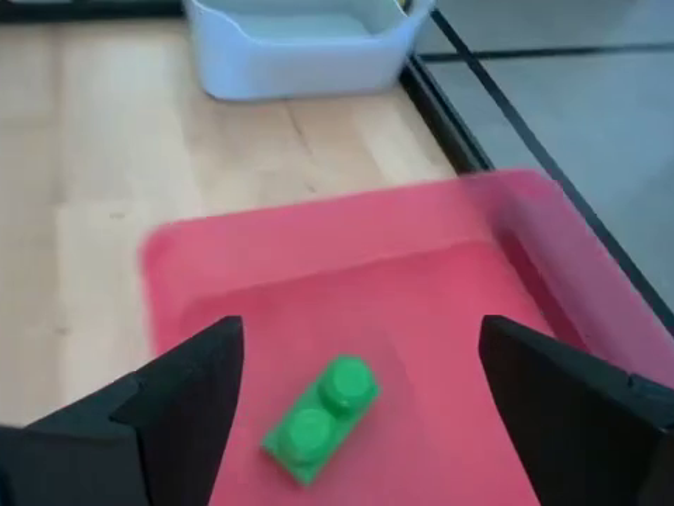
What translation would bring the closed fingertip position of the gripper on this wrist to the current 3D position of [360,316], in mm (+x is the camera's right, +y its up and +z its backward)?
(8, -19, -168)

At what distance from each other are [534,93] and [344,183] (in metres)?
1.796

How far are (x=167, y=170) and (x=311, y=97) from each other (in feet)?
0.447

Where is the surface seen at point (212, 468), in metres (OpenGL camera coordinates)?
(-0.023, -0.041, -0.084)

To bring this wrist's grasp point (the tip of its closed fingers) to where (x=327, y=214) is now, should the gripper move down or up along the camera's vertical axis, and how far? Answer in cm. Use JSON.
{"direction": "up", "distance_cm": 4.0}

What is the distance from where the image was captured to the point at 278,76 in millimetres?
339

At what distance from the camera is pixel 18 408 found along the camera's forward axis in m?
0.213

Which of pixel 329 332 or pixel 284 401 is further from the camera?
pixel 329 332

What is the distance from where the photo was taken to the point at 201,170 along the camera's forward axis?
0.314 metres

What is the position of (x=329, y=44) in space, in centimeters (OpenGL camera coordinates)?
(-0.6, 14.9, -32.5)

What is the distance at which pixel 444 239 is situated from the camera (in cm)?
30.0

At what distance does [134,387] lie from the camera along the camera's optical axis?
6.8cm

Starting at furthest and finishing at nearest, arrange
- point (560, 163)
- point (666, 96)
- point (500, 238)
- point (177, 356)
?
point (666, 96)
point (560, 163)
point (500, 238)
point (177, 356)

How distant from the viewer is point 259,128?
34.7cm

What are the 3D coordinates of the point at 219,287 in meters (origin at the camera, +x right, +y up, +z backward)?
(-0.067, -0.020, -0.259)

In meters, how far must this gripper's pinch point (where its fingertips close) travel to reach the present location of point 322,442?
0.110

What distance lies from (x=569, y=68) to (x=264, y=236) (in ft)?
7.190

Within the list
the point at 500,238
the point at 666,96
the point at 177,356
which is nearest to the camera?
the point at 177,356

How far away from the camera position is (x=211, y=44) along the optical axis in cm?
31.6

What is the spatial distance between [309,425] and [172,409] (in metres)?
0.147

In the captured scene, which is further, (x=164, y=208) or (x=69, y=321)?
(x=164, y=208)

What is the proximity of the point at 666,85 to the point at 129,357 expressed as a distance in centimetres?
255.0

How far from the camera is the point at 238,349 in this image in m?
0.098

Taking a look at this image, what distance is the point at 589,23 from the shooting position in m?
2.258

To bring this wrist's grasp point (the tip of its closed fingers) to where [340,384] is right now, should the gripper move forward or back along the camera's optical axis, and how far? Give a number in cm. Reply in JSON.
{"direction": "forward", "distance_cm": 10.6}

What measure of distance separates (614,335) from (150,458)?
0.282m

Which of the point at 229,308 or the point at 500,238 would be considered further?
the point at 500,238
